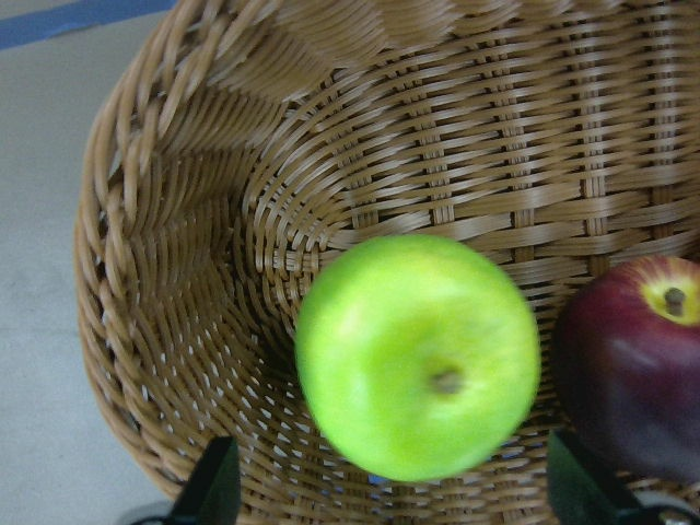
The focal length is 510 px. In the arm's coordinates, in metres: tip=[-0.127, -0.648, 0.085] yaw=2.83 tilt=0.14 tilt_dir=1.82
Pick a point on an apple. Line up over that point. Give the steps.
Apple: pixel (431, 365)
Where the gripper would land: (387, 437)
Error right in the image ≈ 0.014 m
Error up in the image ≈ 0.024 m
Image right, in the arm's axes = (cos(yaw), sin(yaw)) = (cos(2.83), sin(2.83)) = (-0.952, 0.307)
Image up, in the arm's axes = (-sin(yaw), cos(yaw)) = (-0.307, -0.952)
Move = error right × image right + error up × image up = 0.014 × (-0.952, 0.307) + 0.024 × (-0.307, -0.952) = (-0.021, -0.019) m
Target = tip + move = (-0.127, -0.648) + (-0.021, -0.019) = (-0.148, -0.667) m
Length of the move = √((-0.021)² + (-0.019)²) = 0.028 m
Lined up before moving (within 0.02 m)? 0.028 ≥ 0.02, so no
